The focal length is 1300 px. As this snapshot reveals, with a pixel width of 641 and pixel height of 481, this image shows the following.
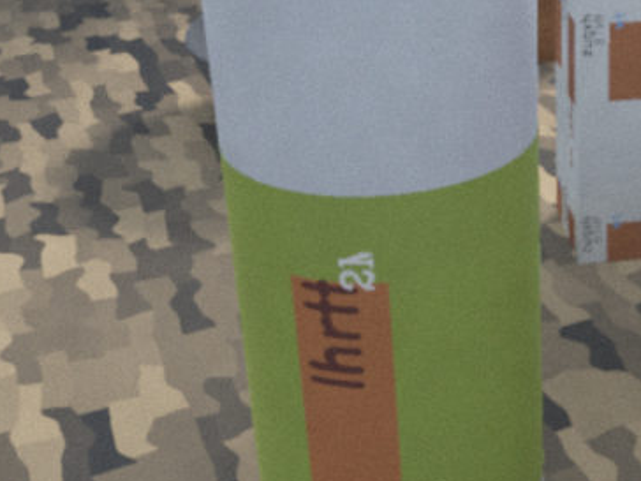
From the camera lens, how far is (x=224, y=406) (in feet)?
1.718

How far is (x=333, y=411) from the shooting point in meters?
0.356

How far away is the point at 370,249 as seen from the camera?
0.329 meters

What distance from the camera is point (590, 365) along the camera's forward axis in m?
0.523

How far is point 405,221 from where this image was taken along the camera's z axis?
0.326 m

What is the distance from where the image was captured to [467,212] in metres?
0.330

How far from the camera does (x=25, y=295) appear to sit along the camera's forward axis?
0.618 m

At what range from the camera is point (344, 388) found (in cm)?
35.1
